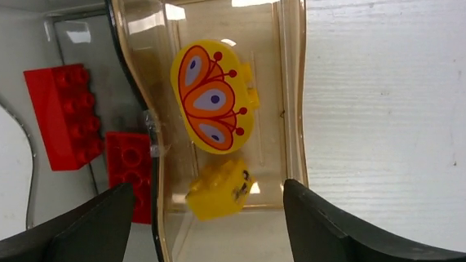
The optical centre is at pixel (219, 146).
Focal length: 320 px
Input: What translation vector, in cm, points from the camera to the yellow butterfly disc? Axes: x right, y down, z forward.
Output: [-0.4, -2.8, 17.5]
